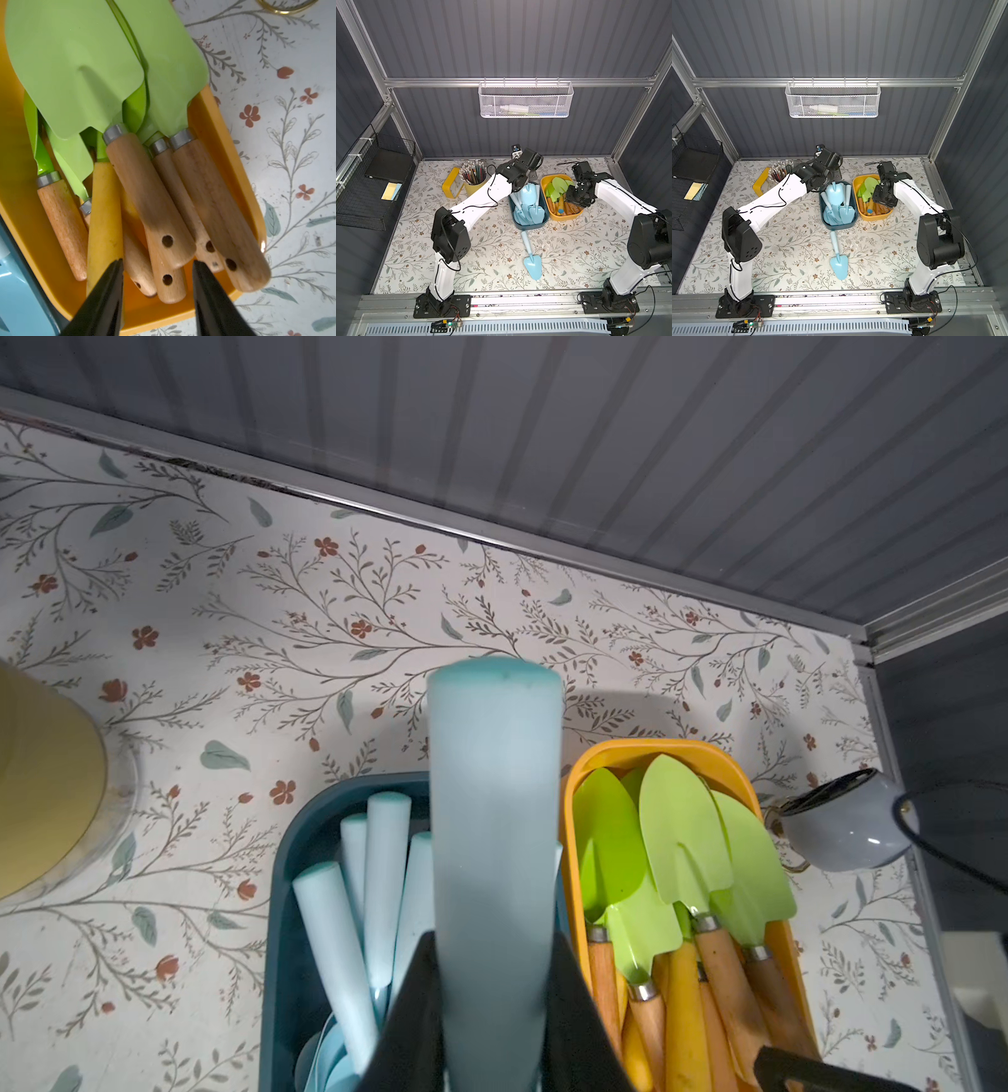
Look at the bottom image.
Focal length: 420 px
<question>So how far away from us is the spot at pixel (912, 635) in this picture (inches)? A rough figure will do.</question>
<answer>22 in</answer>
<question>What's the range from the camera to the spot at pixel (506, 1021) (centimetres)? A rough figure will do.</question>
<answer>8 cm</answer>
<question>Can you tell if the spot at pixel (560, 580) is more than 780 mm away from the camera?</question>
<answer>nope</answer>
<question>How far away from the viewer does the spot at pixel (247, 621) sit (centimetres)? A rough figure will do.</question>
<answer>31 cm</answer>
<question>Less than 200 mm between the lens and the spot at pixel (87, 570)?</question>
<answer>nope</answer>
